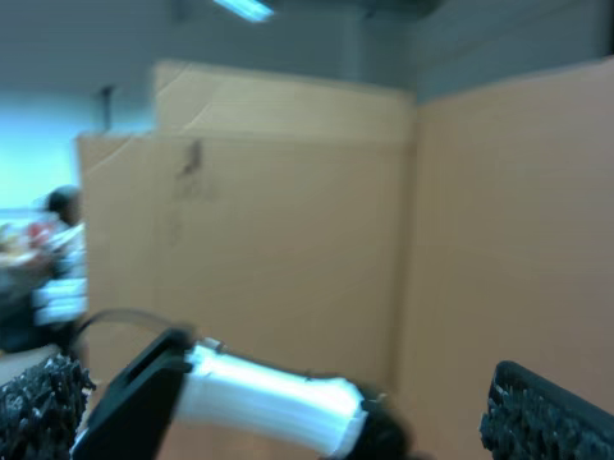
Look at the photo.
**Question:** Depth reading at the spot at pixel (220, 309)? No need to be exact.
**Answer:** approx. 1024 millimetres

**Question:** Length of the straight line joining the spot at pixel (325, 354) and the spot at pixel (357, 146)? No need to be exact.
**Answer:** approx. 571 millimetres

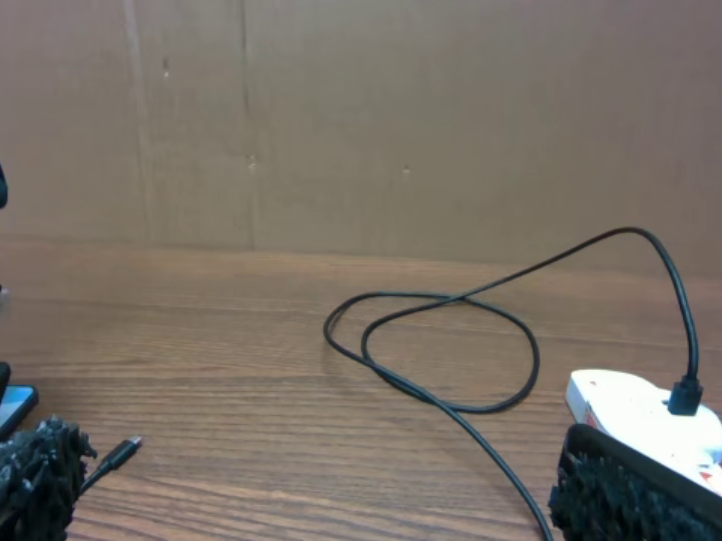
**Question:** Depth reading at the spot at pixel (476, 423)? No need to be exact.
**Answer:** approx. 368 millimetres

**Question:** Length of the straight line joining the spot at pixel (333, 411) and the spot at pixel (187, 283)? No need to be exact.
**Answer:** approx. 269 millimetres

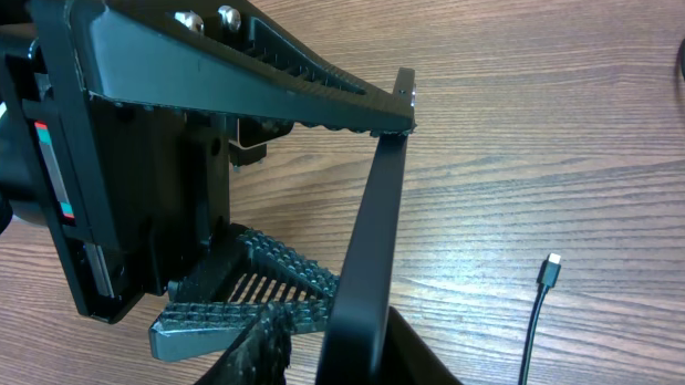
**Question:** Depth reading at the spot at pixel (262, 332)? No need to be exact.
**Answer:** approx. 75 millimetres

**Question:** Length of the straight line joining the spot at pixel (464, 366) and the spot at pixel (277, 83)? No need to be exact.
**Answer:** approx. 277 millimetres

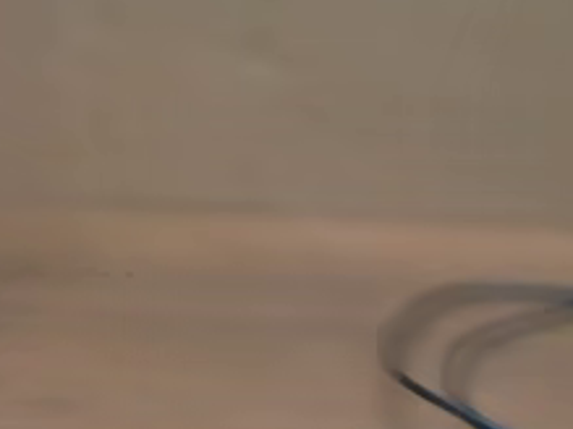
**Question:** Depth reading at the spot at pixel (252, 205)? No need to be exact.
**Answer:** approx. 664 millimetres

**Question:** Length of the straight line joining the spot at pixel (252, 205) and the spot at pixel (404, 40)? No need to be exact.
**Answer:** approx. 174 millimetres

